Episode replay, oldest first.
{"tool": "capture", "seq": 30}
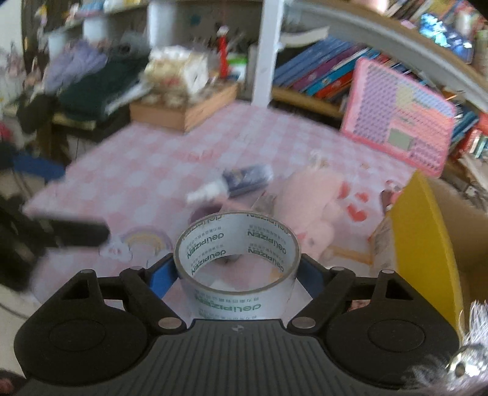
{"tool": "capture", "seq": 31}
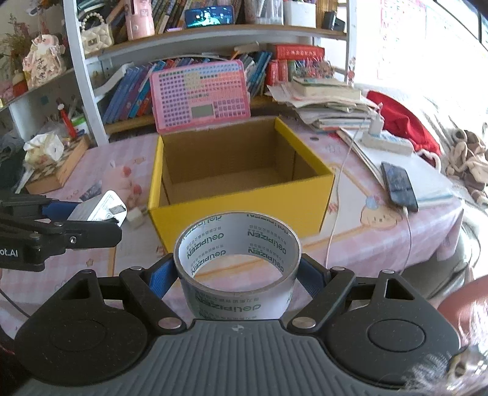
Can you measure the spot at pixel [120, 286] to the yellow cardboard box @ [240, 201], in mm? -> 199
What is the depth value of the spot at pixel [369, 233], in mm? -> 343
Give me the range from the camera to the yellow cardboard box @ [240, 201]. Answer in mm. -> 266
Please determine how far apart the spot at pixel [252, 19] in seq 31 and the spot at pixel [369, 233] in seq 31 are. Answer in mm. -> 683
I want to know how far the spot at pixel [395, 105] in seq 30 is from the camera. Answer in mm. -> 411
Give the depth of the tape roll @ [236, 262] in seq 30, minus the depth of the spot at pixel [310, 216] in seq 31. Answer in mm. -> -89
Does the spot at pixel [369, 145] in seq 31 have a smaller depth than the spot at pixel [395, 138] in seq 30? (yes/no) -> no
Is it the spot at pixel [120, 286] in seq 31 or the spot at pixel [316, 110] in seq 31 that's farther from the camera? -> spot at pixel [316, 110] in seq 31
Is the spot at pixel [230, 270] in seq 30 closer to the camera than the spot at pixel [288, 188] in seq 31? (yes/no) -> yes
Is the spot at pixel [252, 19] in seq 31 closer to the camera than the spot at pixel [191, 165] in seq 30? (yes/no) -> no
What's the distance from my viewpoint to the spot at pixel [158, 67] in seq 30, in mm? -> 403
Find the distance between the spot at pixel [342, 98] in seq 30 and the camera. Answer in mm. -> 512
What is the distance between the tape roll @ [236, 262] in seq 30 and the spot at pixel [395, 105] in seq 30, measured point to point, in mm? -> 516
